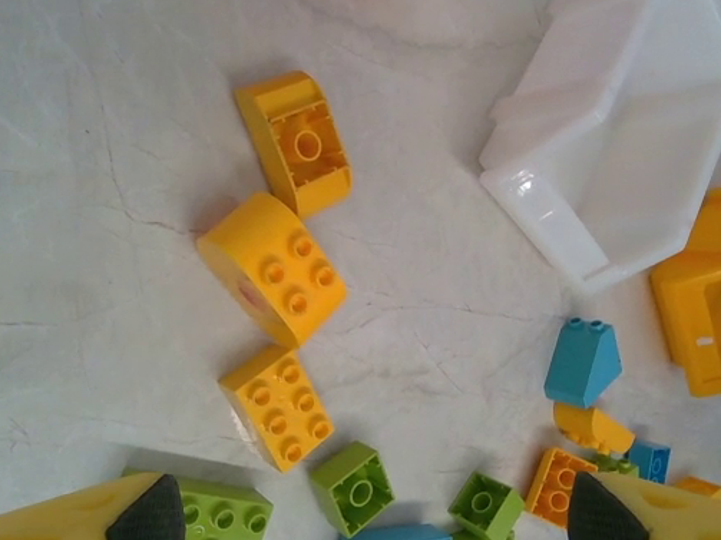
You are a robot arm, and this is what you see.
The point at (443, 341) or the point at (194, 397): which one is farther away from the camera?
Options: the point at (443, 341) | the point at (194, 397)
the point at (443, 341)
Work out how far the lime green brick at (215, 519) is from the point at (194, 397).
Options: 1.9 cm | 3.1 cm | 5.1 cm
5.1 cm
Which one's nearer, the point at (523, 401) or the lime green brick at (215, 519)?
Options: the lime green brick at (215, 519) | the point at (523, 401)
the lime green brick at (215, 519)
Let me know the depth of the point at (50, 205).
Options: 20.9 cm | 5.4 cm | 10.6 cm
20.9 cm
depth from camera for the point at (204, 380)
Options: 10.7 cm | 24.6 cm | 16.2 cm
24.6 cm
How far are the point at (443, 341) and the point at (204, 380) from each other?
Options: 4.2 cm | 7.7 cm | 26.8 cm | 14.4 cm
14.4 cm
What's the length of the vector from the point at (240, 466) to the point at (50, 205)?
Options: 13.7 cm | 29.4 cm
13.7 cm
